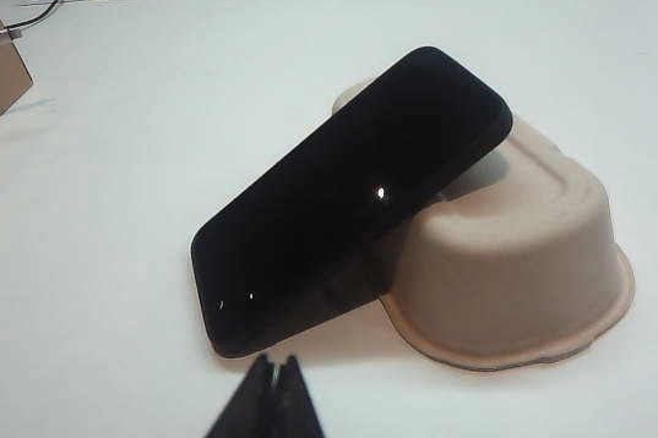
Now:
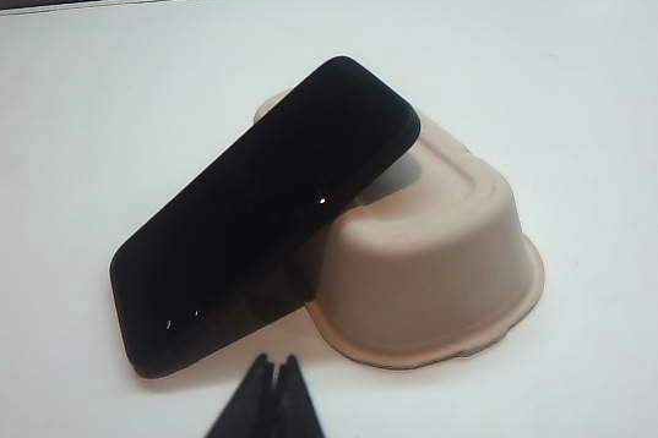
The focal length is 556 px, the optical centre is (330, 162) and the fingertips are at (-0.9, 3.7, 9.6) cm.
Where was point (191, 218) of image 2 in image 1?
[269, 206]
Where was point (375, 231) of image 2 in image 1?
[459, 228]
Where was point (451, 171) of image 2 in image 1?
[541, 171]
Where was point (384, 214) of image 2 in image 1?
[468, 211]
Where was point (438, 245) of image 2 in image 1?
[526, 246]
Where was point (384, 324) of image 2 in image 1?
[463, 324]
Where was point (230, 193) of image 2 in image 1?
[309, 183]
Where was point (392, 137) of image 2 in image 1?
[483, 130]
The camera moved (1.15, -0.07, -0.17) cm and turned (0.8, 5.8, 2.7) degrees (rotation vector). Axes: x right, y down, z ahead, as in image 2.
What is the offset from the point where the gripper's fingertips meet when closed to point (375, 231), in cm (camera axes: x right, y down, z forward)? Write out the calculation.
In image 1: (459, 228)
Lens distortion: small
Without the rotation = (459, 228) rotated by (-0.8, -5.8, -2.7) degrees = (404, 230)
Disparity in x = 404 - 375 = 29 px
Pixels from centre = 404 - 330 = 74 px
Depth = (focal length * move right - pixels from centre * move ahead) / disparity = (556 * 1.15 - 74 * (-0.17)) / 29 = (639.4 - (-12.58)) / 29 = 651.98 / 29 = 22.5 cm
Right of the camera = (x - centre x) * depth / focal length = (375 - 330) * 22.5 / 556 = 1.8 cm
Down from the camera = (y - centre y) * depth / focal length = (231 - 162) * 22.5 / 556 = 2.8 cm
From the fingertips = (right, down, depth) - fingertips = (1.8, 2.8, 22.5) - (-0.9, 3.7, 9.6) = (2.7, -0.9, 12.9) cm
If I closed now, would that point be between the fingertips? no
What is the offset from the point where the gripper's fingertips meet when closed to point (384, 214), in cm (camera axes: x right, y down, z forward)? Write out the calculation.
In image 1: (468, 211)
Lens distortion: small
Without the rotation = (468, 211) rotated by (-0.8, -5.8, -2.7) degrees = (412, 213)
Disparity in x = 412 - 384 = 28 px
Pixels from centre = 412 - 330 = 82 px
Depth = (focal length * move right - pixels from centre * move ahead) / disparity = (556 * 1.15 - 82 * (-0.17)) / 28 = (639.4 - (-13.94)) / 28 = 653.34 / 28 = 23.3 cm
Right of the camera = (x - centre x) * depth / focal length = (384 - 330) * 23.3 / 556 = 2.3 cm
Down from the camera = (y - centre y) * depth / focal length = (214 - 162) * 23.3 / 556 = 2.2 cm
From the fingertips = (right, down, depth) - fingertips = (2.3, 2.2, 23.3) - (-0.9, 3.7, 9.6) = (3.2, -1.5, 13.7) cm
If I closed now, would that point be between the fingertips? no
